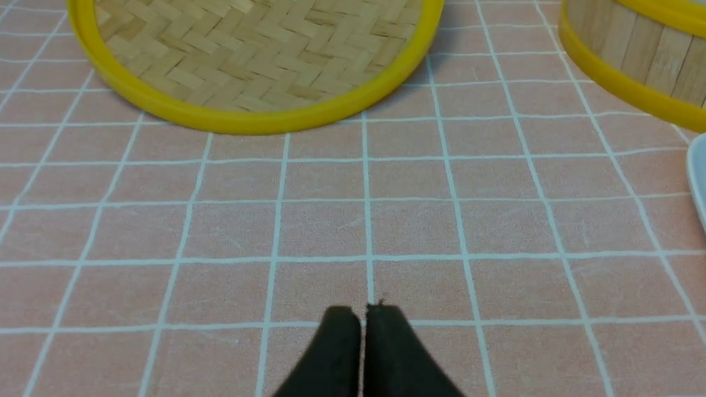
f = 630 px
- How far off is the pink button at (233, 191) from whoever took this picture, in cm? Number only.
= no pink button visible
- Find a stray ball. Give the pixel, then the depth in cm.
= not in view
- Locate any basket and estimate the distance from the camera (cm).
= (666, 62), 37.4 cm
